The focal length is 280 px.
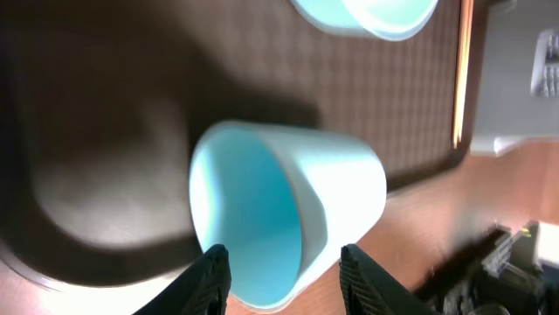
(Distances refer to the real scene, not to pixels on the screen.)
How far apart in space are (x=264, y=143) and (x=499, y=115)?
13.89 inches

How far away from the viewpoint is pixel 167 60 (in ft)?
0.418

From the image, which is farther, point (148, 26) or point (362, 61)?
point (362, 61)

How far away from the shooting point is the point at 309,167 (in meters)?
0.106

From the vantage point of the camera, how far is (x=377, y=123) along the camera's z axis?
0.234m

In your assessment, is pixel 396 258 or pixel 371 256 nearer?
pixel 371 256

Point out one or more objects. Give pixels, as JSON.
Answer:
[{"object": "small pale-blue cup", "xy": [288, 206]}]

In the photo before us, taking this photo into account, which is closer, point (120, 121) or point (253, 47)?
point (120, 121)

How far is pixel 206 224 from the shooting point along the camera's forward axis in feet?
0.466

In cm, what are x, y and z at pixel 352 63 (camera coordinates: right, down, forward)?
(5.1, -6.8, 20.4)

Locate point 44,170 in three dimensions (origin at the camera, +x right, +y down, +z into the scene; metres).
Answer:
(-0.090, 0.005, 0.107)

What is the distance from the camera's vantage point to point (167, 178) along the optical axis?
136 mm

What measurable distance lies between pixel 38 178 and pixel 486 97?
0.419 metres

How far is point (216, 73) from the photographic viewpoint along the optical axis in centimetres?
14.3

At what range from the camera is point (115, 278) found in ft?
0.402

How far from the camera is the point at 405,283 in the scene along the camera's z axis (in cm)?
32.3

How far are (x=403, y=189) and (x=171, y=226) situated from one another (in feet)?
0.685
